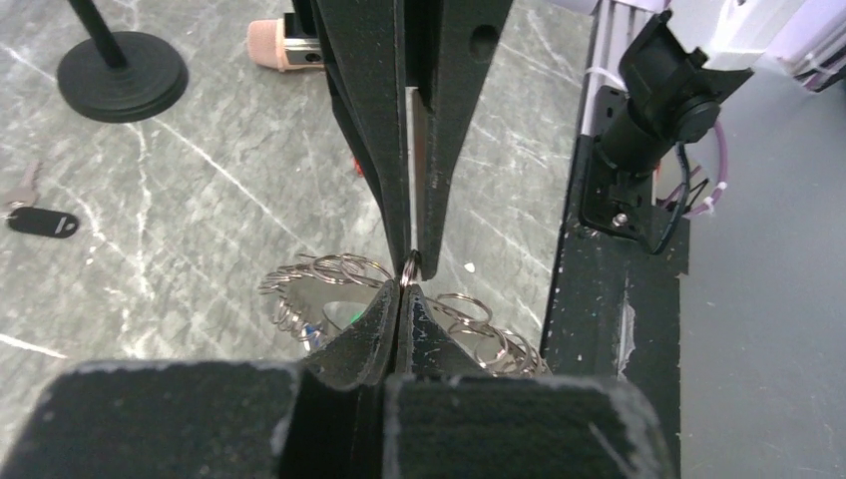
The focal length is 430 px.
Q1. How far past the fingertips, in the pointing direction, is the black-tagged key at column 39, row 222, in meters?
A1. Approximately 0.142 meters.

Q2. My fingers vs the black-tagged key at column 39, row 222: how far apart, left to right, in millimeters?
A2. 299 millimeters to the left, roughly.

